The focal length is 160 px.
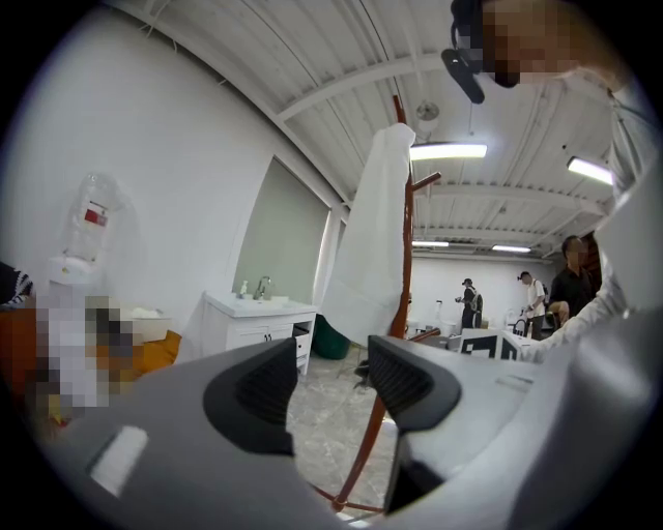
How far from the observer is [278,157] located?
1.618m

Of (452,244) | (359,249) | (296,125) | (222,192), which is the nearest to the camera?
(359,249)

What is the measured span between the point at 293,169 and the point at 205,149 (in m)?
1.128

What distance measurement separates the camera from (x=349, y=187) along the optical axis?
265.0cm

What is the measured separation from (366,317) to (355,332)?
0.039 m

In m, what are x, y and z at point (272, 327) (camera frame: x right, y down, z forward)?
(-0.477, 0.510, 1.131)

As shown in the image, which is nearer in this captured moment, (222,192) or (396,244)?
(396,244)

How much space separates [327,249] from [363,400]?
7.133 ft

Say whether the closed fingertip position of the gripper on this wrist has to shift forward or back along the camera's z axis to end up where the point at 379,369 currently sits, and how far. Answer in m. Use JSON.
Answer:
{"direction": "back", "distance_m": 0.027}

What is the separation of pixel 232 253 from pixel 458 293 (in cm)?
490.7

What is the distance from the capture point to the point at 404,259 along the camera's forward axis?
32.9cm

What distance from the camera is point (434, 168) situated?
5.801 feet

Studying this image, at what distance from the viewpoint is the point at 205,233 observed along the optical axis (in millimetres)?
1046

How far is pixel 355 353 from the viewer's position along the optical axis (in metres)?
2.328

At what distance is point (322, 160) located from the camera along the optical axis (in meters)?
1.990

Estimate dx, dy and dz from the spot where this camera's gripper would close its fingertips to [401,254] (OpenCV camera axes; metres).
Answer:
(0.124, -0.071, 0.180)

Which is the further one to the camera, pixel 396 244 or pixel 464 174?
pixel 464 174

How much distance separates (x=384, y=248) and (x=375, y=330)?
160 millimetres

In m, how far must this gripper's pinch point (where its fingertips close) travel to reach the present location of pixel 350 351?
2.697

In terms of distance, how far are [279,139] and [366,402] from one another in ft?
9.905

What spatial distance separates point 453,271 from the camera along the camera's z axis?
3.644m

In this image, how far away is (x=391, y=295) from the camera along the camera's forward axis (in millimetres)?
274

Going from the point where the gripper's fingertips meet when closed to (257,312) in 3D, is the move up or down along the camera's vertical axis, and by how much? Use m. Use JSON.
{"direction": "down", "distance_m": 0.291}

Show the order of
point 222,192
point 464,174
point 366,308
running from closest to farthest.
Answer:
point 366,308
point 222,192
point 464,174

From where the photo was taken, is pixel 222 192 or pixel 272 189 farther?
pixel 272 189

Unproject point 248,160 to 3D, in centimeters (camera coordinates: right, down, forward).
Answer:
(-86.3, -103.3, 129.3)

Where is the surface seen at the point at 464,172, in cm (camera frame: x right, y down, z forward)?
(184.9, -128.5, 163.0)
